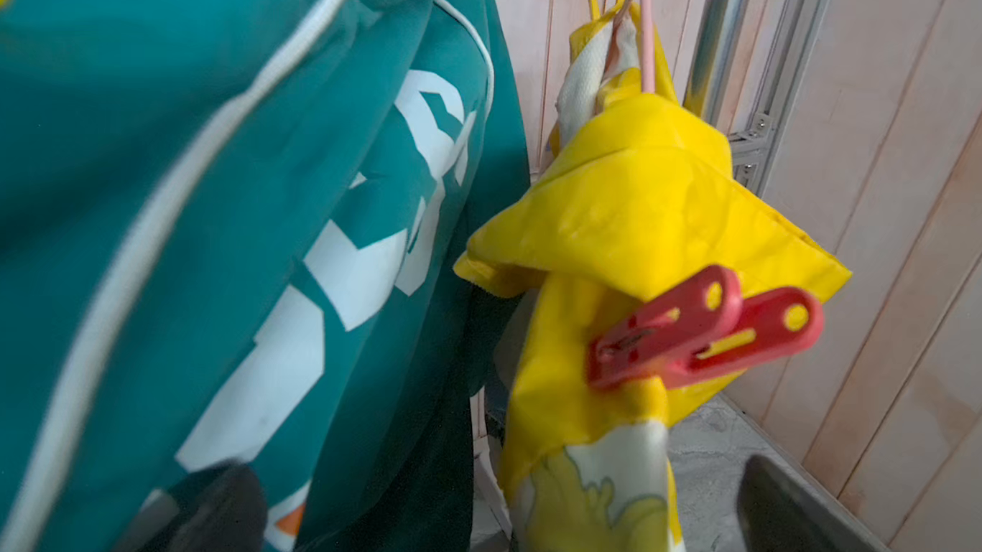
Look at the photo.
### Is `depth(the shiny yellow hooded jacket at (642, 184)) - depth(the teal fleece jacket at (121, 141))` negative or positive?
Positive

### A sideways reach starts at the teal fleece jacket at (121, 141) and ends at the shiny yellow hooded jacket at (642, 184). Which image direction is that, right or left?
Right

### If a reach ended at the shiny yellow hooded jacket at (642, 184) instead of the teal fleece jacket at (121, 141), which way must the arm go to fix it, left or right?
Left

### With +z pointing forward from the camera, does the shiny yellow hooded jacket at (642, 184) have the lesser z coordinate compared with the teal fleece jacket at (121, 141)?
No

